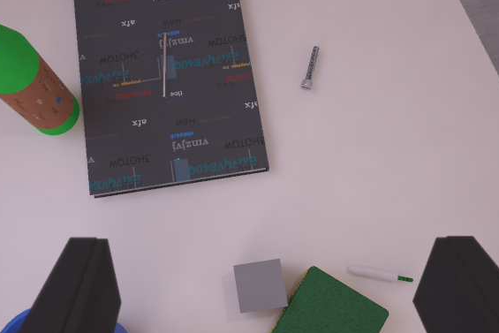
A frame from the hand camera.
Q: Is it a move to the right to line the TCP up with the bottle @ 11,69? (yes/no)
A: no
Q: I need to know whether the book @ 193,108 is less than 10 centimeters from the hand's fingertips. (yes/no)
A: no
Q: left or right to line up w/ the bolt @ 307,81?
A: My answer: right.
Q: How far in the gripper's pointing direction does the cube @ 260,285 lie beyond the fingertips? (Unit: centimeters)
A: The cube @ 260,285: 16.5 centimeters.
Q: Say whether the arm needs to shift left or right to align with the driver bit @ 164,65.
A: Should be left.
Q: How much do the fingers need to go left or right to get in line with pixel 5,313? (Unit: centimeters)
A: Roughly 20.7 centimeters to the left for pixel 5,313.
